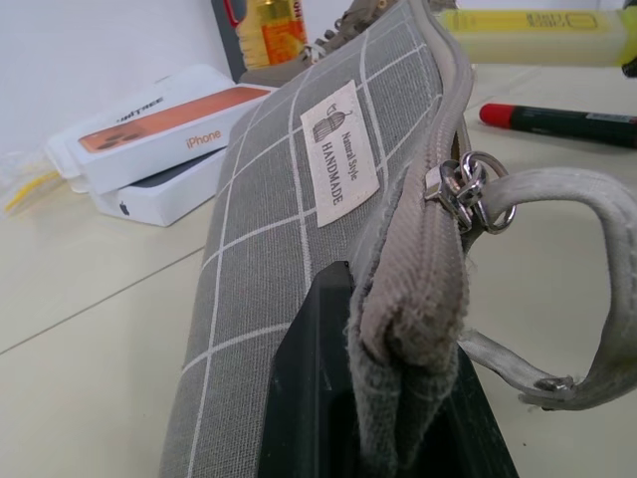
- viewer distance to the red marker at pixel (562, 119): 0.282m.
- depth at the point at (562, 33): 0.176m.
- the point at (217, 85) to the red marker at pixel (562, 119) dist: 0.321m.
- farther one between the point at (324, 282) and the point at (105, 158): The point at (105, 158).
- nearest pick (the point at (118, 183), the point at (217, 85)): The point at (118, 183).
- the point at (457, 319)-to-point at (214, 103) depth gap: 0.294m.
